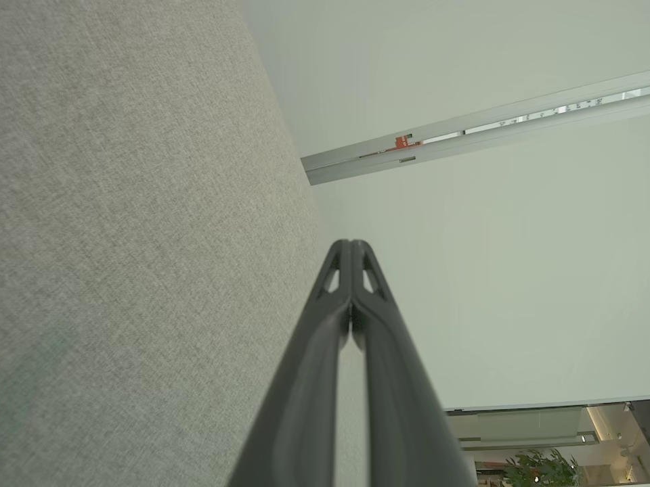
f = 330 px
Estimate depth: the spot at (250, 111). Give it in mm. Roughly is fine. Around 307 mm.
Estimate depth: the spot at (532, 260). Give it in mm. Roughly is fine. Around 783 mm.
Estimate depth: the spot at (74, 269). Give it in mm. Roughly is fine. Around 145 mm.
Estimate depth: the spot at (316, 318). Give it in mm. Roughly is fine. Around 71 mm.
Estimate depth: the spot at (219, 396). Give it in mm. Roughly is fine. Around 212 mm.
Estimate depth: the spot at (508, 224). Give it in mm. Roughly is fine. Around 743 mm.
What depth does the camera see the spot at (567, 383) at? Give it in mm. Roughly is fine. Around 998 mm.
